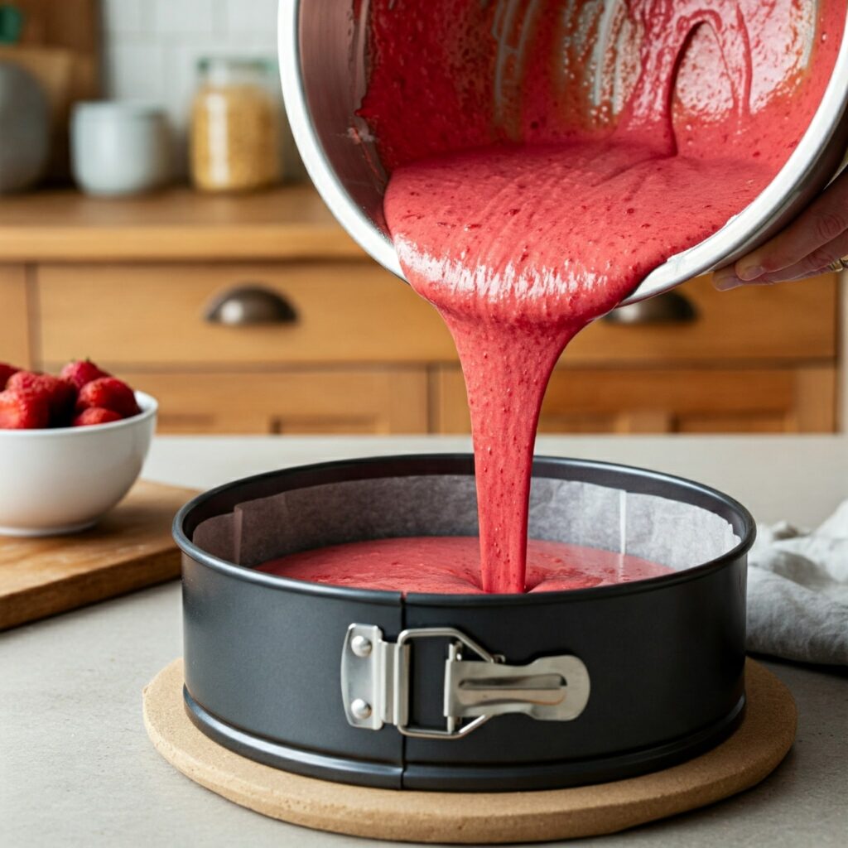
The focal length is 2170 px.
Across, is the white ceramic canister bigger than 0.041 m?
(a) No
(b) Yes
b
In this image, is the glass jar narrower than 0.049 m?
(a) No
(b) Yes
a
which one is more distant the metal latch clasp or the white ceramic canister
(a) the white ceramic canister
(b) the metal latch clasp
a
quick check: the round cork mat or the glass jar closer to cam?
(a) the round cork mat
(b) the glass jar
a
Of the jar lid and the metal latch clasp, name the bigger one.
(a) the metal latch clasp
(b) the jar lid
a
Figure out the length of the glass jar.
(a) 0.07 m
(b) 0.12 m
b
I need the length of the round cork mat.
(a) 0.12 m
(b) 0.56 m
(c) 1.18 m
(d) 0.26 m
d
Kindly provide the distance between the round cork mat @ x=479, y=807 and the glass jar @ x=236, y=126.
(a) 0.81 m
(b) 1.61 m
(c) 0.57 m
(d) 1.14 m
d
